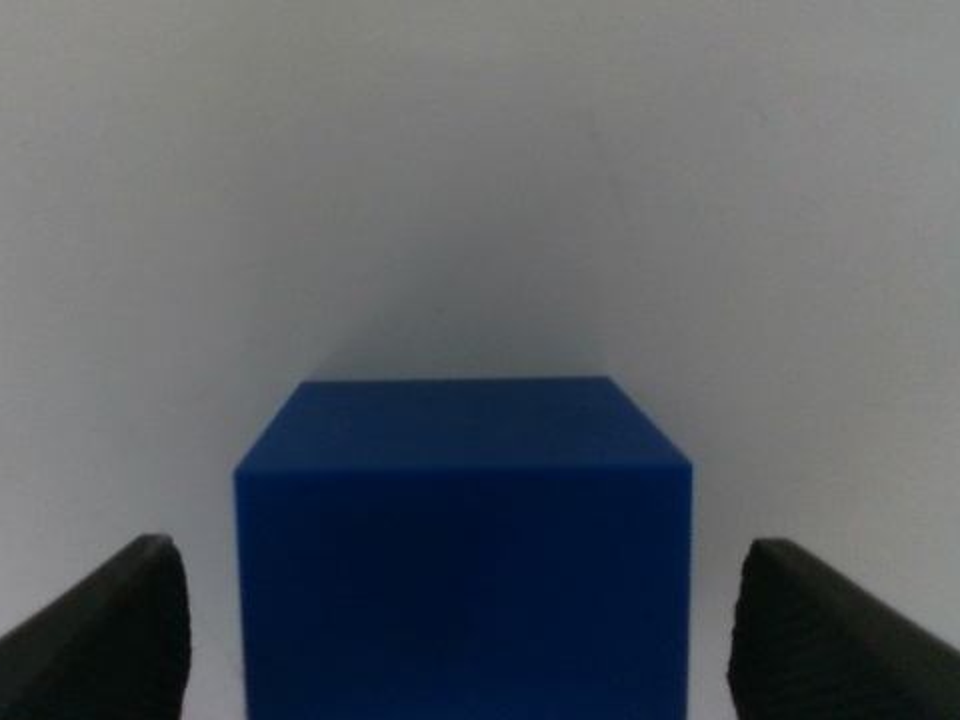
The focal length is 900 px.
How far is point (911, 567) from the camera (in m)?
0.161
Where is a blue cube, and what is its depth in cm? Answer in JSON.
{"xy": [467, 507], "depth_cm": 11.0}
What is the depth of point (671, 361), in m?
0.158
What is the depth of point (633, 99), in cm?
15.2
